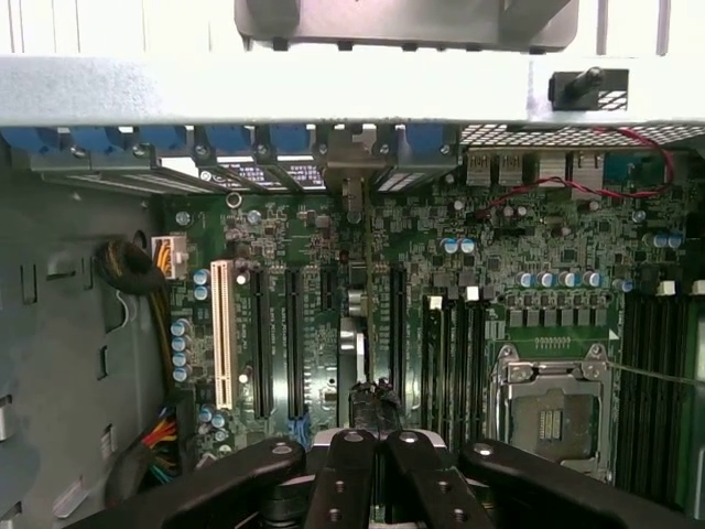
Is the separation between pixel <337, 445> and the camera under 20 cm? yes
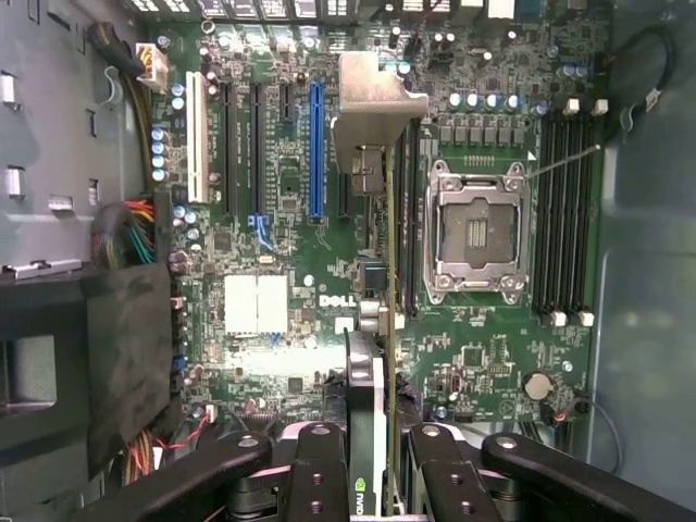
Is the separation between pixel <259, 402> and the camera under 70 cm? yes
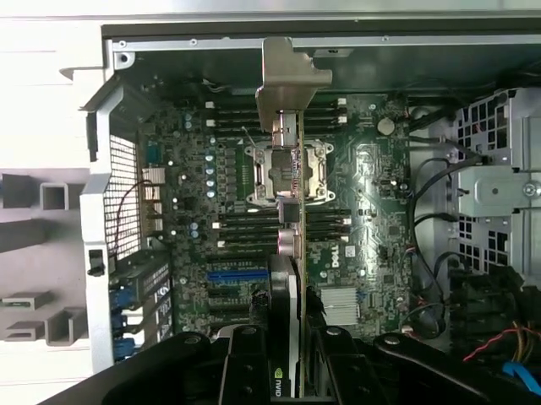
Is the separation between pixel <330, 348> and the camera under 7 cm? no
